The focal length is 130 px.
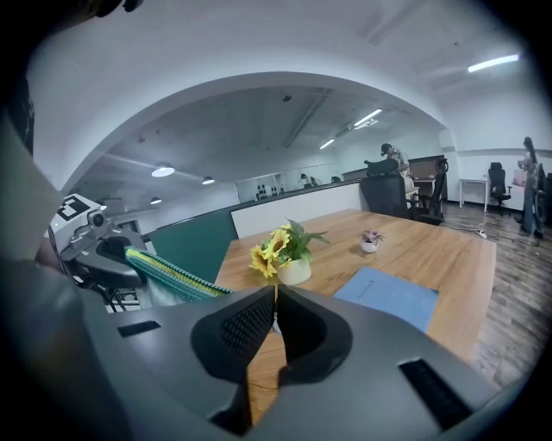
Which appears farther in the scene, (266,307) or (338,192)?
(338,192)

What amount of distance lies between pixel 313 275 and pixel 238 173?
4.79m

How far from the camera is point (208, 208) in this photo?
4.57 meters

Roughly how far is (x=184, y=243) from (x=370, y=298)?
113.5 centimetres

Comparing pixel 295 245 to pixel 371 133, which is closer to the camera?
pixel 295 245

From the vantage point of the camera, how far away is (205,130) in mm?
2679

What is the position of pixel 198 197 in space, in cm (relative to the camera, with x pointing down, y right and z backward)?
(-85.8, -290.2, -436.3)

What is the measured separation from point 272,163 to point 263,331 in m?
5.22

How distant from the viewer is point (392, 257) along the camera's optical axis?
1.107ft

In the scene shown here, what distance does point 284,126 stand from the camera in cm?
357.4

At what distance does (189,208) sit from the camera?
14.204ft

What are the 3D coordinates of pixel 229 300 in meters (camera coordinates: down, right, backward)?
(0.051, -0.030, -0.074)

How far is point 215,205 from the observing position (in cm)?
461.7

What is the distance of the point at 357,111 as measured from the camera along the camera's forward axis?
3048 millimetres

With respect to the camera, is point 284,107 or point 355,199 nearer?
point 355,199

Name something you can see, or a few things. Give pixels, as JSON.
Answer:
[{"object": "pouch", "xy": [168, 276]}]

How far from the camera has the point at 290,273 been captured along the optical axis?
0.35 meters

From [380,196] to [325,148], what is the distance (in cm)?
521.4
